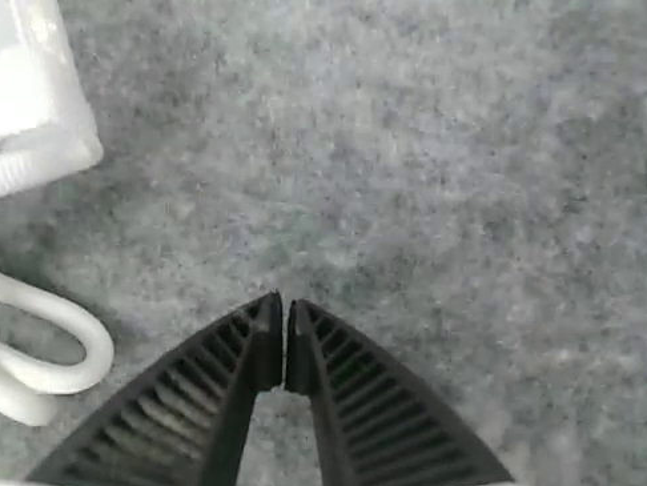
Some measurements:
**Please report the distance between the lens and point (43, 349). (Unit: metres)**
0.145 metres

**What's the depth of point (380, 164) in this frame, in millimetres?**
147 millimetres

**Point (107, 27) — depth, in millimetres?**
152 millimetres

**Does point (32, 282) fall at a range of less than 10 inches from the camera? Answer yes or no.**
yes

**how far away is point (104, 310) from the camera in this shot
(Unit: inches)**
5.7 inches

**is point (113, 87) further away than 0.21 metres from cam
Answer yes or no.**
no

